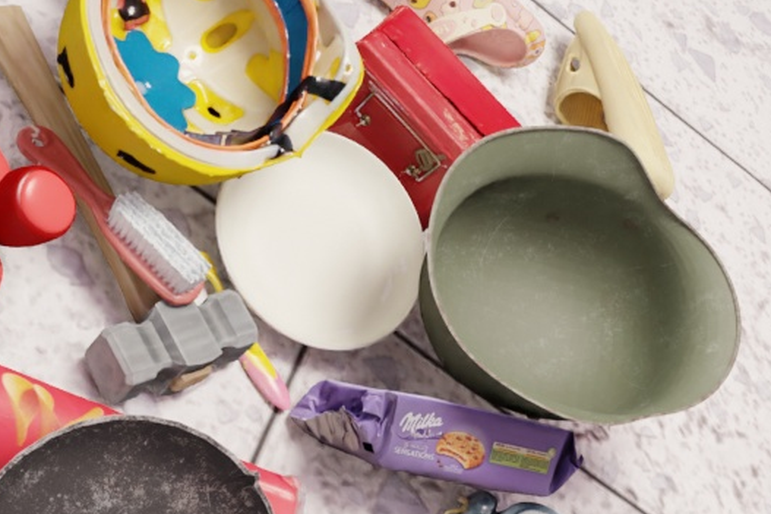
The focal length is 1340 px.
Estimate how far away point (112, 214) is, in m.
0.92
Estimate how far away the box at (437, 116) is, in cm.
113.4
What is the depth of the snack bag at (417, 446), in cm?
99.4
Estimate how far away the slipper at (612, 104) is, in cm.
132.2
